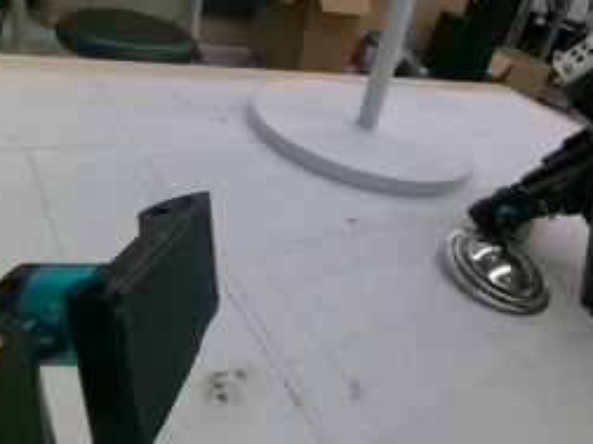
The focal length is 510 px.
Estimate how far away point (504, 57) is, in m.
2.748
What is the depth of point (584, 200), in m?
0.313
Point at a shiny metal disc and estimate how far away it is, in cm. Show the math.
Pixel: (497, 276)
Edges: (446, 249), (547, 300)
Size in pixels = √((547 - 446)² + (300 - 249)²) = 113 px
Physical size ≈ 6.9 cm
Depth = focal length · physical size / size in pixels = 510 · 6.9 / 113 = 31.1 cm
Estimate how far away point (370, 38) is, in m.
2.798
